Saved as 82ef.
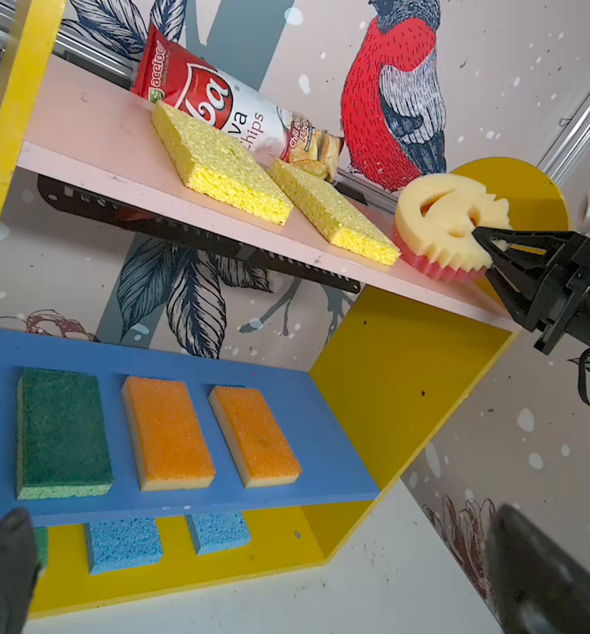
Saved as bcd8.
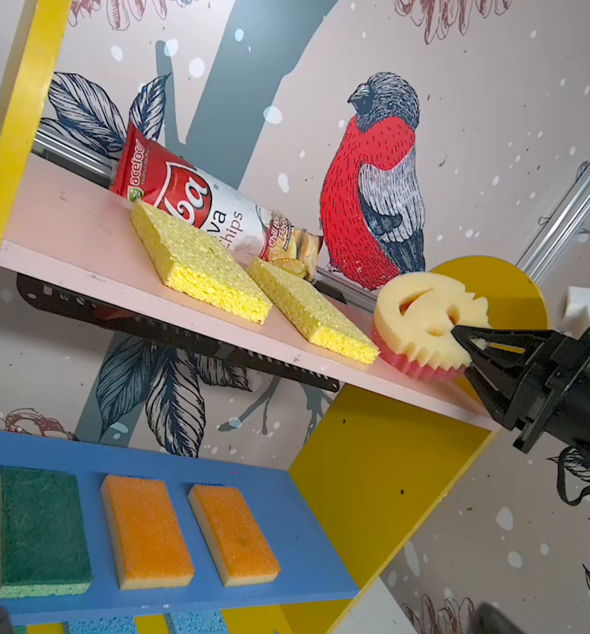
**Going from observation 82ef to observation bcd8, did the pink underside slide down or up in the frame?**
Down

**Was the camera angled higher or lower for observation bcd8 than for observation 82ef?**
Higher

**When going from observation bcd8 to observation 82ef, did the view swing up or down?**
Down

